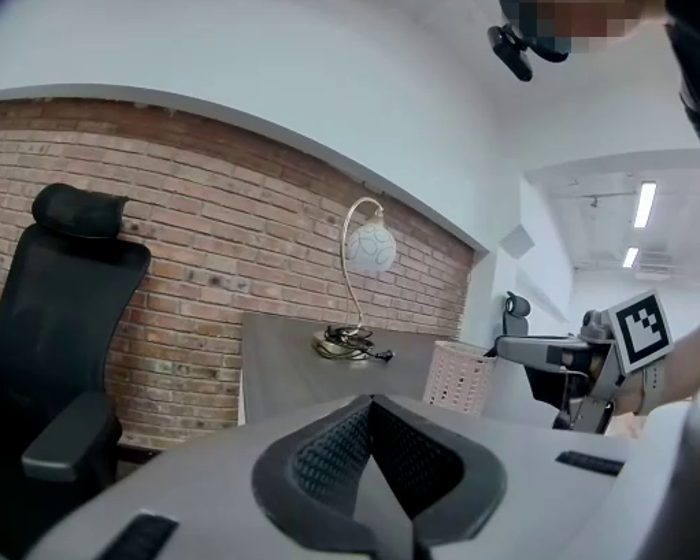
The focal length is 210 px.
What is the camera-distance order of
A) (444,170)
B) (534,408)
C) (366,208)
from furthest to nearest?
(444,170), (366,208), (534,408)

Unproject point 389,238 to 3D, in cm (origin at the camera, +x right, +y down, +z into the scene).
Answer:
(10.2, -10.8, 52.4)

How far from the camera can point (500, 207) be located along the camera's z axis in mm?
1281

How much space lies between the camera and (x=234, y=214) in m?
0.714

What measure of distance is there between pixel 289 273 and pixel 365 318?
41.7 centimetres

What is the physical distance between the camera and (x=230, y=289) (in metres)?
0.713

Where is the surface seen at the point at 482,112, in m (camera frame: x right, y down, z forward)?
(1.124, -1.496, 1.321)

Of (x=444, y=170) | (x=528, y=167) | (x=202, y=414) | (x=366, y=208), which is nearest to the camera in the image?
(x=202, y=414)

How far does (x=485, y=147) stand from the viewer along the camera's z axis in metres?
1.307

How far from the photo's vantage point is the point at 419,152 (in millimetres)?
956

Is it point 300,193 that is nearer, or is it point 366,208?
point 300,193

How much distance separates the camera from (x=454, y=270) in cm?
132.1

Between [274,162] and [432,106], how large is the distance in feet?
3.381

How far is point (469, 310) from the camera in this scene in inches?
53.33

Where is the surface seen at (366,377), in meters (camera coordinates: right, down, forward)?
(0.029, 0.184, 0.364)

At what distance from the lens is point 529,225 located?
1227mm

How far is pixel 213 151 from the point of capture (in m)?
0.655

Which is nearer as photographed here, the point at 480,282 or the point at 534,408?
the point at 534,408

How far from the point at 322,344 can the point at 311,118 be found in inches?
32.17

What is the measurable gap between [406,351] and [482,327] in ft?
3.100

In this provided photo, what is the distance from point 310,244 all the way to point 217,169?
0.471 meters

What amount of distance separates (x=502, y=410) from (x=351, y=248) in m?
0.492

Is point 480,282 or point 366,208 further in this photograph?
point 480,282
